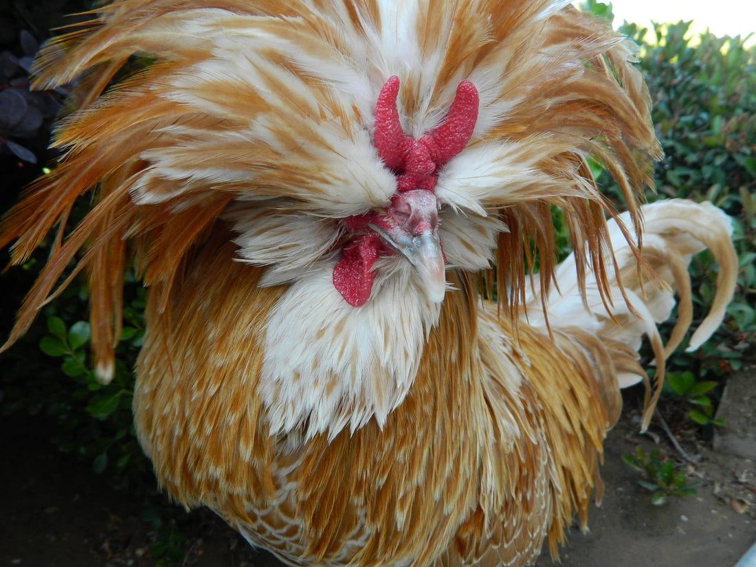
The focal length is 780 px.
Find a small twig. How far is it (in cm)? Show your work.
Pixel: (675, 440)
Endpoints: (656, 412), (694, 464)
Apparent size = √((694 - 656)² + (464 - 412)²) = 64 px
Actual size ≈ 6.0 cm
Distance from the camera = focal length · actual size / apparent size = 780 · 6.0 / 64 = 73.1 cm
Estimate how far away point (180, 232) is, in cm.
34.0
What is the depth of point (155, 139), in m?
0.312
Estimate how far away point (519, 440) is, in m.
0.460
